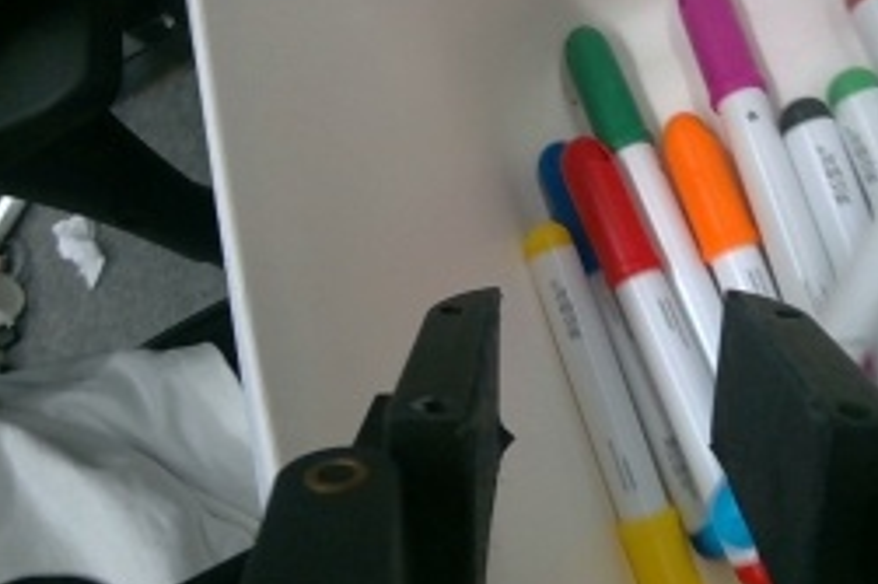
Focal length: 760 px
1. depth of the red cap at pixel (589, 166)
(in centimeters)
22.6 cm
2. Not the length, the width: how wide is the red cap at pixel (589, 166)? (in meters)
0.016 m
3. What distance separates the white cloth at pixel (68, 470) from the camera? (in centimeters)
34.7 cm
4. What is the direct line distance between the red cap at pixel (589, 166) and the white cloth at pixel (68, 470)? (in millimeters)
286 mm
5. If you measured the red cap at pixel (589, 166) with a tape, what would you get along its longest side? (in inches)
1.7 in
